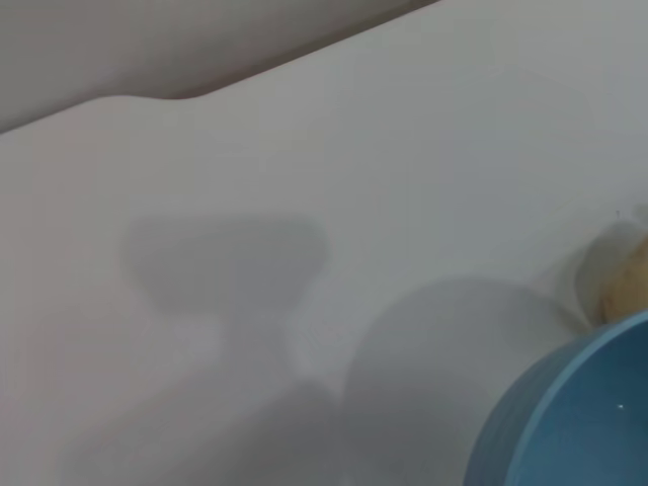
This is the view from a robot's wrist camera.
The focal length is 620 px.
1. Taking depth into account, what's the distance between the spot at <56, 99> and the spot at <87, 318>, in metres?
0.132 metres.
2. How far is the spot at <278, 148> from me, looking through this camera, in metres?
0.366 metres.
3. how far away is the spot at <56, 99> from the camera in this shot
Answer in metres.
0.359 metres.
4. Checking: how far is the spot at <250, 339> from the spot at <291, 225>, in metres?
0.069 metres.
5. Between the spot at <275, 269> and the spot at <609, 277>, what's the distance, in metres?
0.184 metres.
